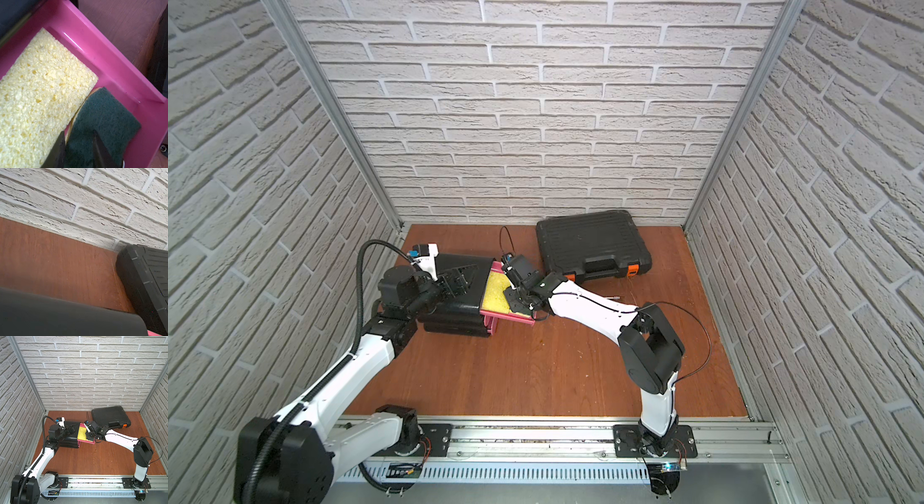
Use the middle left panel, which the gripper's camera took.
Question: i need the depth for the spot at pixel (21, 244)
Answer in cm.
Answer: 45.8 cm

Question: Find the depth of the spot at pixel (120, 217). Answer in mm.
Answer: 530 mm

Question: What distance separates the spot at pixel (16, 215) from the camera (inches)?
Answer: 20.6 in

